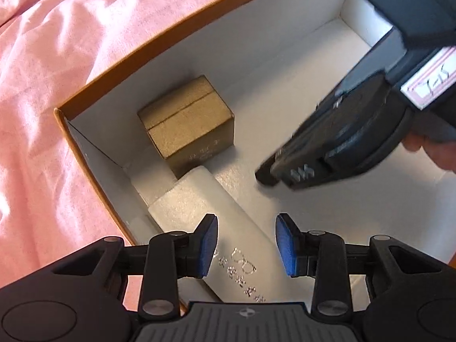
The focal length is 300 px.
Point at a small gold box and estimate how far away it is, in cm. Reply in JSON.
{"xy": [189, 124], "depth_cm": 20.5}
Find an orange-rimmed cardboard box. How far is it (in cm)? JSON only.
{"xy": [272, 47], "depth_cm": 27.3}
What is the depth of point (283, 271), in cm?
20.3
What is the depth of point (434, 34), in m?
0.083
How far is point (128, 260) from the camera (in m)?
0.090
